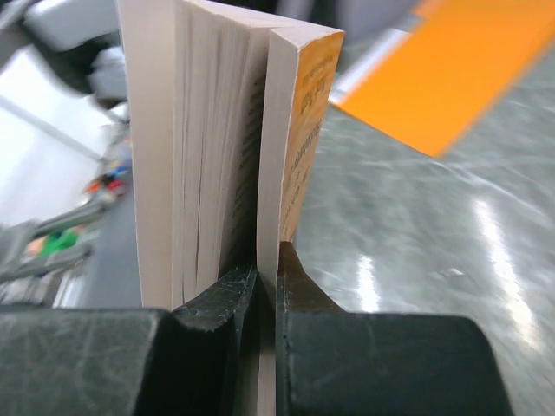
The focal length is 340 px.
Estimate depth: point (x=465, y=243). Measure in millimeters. Around 400 millimeters.
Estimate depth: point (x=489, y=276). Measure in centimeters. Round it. Around 37 centimeters.
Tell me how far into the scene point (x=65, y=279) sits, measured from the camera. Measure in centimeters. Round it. Around 77 centimeters.
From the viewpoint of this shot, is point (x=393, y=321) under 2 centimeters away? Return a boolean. False
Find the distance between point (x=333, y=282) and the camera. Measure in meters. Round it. Around 0.45 meters.
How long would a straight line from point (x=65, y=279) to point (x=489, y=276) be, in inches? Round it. Around 33 inches.
